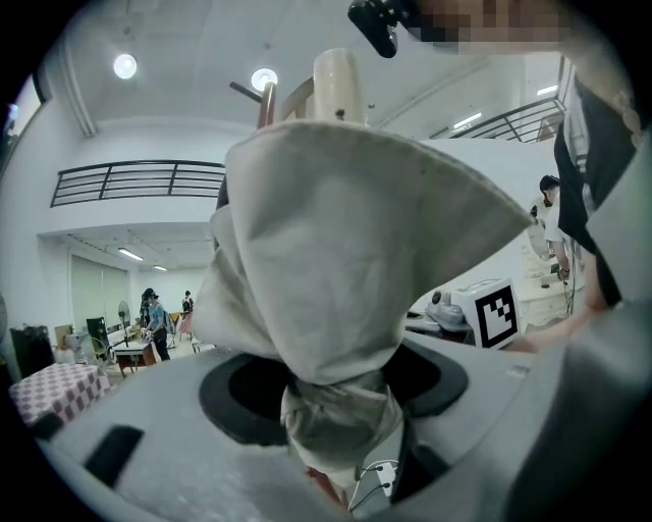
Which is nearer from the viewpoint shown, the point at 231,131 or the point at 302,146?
the point at 302,146

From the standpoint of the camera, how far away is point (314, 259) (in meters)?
0.061

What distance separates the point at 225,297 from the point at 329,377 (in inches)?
2.68

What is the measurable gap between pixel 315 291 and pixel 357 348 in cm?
3.8

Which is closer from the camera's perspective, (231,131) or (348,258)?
(348,258)

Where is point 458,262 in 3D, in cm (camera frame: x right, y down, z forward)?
(6.8, 0.1, 6.7)

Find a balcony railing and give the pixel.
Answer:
(142,179)

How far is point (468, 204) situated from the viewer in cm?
5.5

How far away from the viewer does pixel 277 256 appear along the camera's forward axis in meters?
0.060

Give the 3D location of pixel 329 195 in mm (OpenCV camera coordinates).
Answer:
(0, -25, 57)

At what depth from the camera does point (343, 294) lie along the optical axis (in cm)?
6.5

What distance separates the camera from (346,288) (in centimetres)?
6.4

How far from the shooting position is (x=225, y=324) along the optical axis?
0.214 ft

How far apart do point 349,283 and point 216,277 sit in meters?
0.070

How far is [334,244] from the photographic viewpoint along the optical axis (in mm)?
60

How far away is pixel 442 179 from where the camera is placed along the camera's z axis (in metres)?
0.054

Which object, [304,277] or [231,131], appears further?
[231,131]

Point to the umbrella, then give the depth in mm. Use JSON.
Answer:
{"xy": [335, 255], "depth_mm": 61}
